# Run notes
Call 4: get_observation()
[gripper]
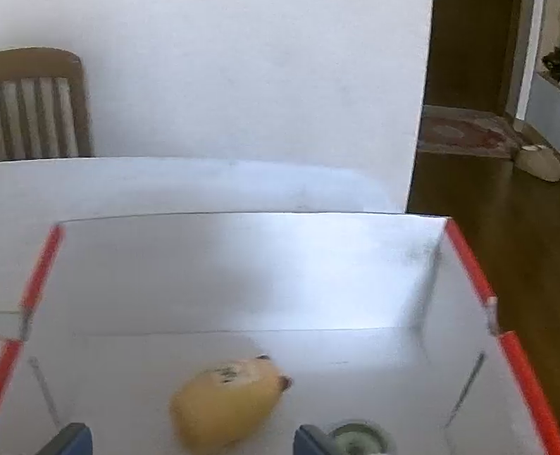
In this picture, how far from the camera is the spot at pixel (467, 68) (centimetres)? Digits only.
276.9
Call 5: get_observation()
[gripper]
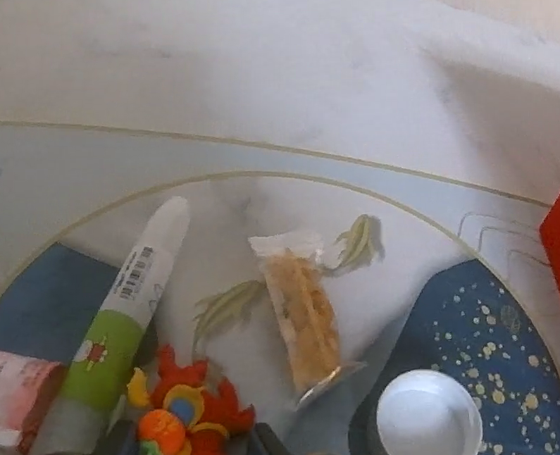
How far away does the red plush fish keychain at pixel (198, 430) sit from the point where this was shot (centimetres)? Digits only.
14.1
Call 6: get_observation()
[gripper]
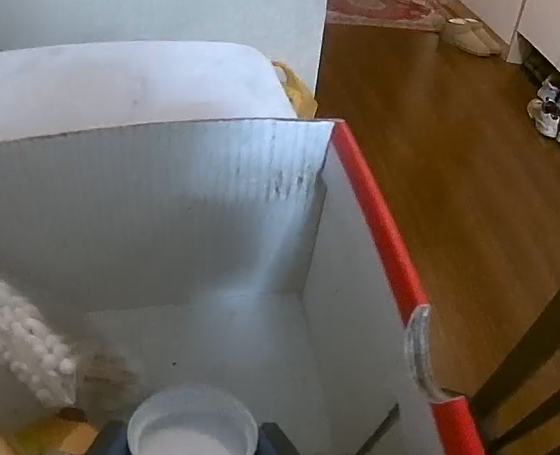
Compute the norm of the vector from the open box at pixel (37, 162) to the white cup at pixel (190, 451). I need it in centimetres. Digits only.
11.8
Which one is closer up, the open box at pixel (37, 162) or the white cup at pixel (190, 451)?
white cup
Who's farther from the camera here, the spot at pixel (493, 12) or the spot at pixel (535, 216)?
spot at pixel (493, 12)
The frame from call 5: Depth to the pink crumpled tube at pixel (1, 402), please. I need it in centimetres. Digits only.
12.9
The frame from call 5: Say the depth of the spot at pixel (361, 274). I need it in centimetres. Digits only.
21.9
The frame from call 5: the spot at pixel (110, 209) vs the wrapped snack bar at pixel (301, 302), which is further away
spot at pixel (110, 209)
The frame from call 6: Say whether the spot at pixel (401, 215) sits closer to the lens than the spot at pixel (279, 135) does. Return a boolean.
False
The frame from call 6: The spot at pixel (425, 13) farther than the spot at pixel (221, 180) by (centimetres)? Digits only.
221.4
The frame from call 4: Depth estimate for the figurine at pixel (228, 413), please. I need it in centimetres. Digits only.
29.0
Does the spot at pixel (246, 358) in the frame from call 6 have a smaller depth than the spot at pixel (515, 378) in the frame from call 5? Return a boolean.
False
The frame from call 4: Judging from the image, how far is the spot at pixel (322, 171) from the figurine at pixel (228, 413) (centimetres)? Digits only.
39.1
